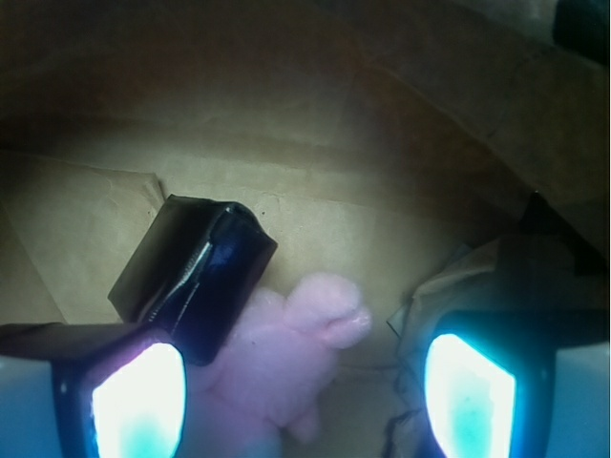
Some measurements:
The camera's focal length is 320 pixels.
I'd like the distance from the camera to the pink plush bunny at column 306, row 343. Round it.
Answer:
From the lens, the pink plush bunny at column 306, row 343 is about 4 in away.
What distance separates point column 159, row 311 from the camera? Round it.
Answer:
Point column 159, row 311 sits 3 in from the camera.
